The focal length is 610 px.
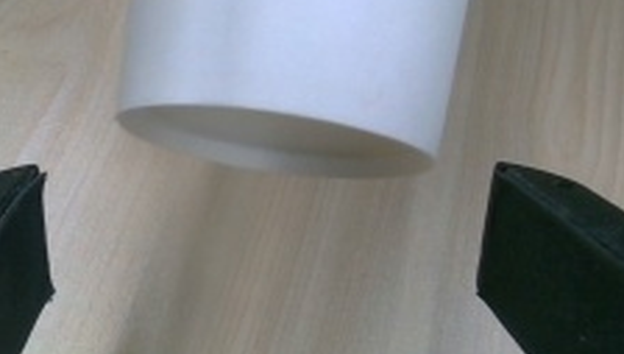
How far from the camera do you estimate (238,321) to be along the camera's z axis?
0.158 meters

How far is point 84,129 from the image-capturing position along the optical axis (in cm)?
16.8

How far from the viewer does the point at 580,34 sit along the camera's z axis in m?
0.239

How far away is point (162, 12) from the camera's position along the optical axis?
81mm

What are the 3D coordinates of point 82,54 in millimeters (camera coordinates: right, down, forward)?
(-71, -38, 177)

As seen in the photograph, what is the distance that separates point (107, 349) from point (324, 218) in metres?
0.070

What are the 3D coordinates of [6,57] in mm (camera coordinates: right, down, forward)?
(-92, -36, 170)

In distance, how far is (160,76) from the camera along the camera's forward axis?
0.266 feet

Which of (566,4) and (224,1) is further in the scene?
(566,4)

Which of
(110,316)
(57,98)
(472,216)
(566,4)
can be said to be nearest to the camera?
(110,316)

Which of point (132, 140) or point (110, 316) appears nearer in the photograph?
point (110, 316)

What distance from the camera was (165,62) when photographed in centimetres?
8.1

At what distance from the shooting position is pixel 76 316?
0.146m

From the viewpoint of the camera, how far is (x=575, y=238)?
0.081m

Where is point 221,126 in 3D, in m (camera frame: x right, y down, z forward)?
(-0.014, -0.008, 0.092)

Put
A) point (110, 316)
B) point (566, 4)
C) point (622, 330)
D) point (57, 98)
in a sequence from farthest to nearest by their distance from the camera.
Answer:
point (566, 4), point (57, 98), point (110, 316), point (622, 330)

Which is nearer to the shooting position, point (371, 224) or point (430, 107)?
point (430, 107)

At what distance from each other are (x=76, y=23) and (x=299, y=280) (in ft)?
0.345

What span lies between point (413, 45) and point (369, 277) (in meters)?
0.100

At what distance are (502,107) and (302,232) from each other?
8.6 cm

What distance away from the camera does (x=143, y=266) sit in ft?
0.513
